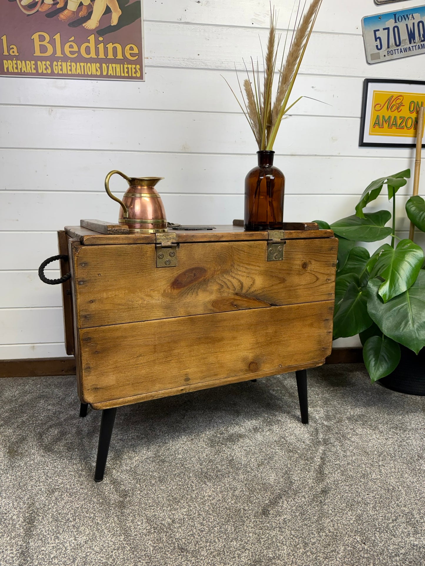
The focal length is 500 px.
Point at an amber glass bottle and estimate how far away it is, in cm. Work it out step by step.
Location: (264, 195)
Edge pixels: (263, 229), (266, 151)
Apparent size = sqrt((266 - 263)**2 + (229 - 151)**2) = 78 px
Physical size ~ 23.3 cm
Distance from the camera = focal length * physical size / apparent size = 500 * 23.3 / 78 = 149.4 cm
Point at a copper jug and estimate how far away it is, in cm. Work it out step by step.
Location: (140, 205)
Edge pixels: (116, 170), (156, 231)
Apparent size = sqrt((156 - 116)**2 + (231 - 170)**2) = 73 px
Physical size ~ 20.3 cm
Distance from the camera = focal length * physical size / apparent size = 500 * 20.3 / 73 = 139.0 cm
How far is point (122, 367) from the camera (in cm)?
131.6
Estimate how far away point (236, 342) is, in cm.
145.5
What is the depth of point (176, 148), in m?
1.917
